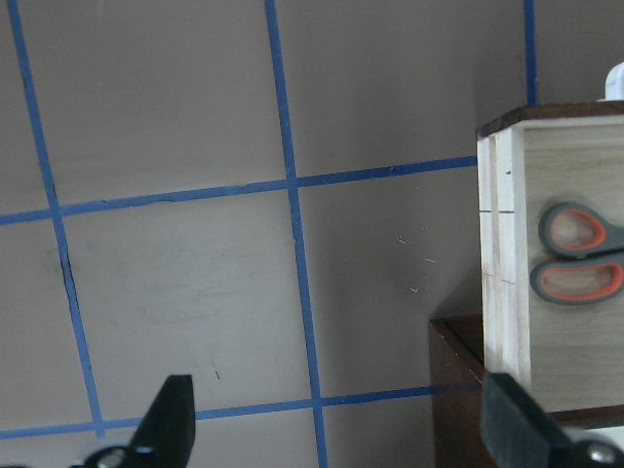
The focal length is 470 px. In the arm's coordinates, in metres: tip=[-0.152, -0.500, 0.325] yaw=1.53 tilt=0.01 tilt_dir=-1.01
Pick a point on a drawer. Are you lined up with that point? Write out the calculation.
Drawer: at (501, 225)
Going straight down, the gripper lands at: (313, 268)
Error right in the picture ≈ 0.136 m
Error up in the picture ≈ 0.051 m
Picture right, in the arm's axes = (cos(yaw), sin(yaw)) = (cos(1.53), sin(1.53)) = (0.041, 0.999)
Picture up, in the arm's axes = (-sin(yaw), cos(yaw)) = (-0.999, 0.041)
Move = error right · picture right + error up · picture up = 0.136 · (0.041, 0.999) + 0.051 · (-0.999, 0.041) = (-0.045, 0.138) m
Target = tip + move = (-0.152, -0.500) + (-0.045, 0.138) = (-0.197, -0.362) m
Distance to move = √((-0.045)² + 0.138²) = 0.145 m
Lined up (within 0.02 m)? 0.145 ≥ 0.02, so no
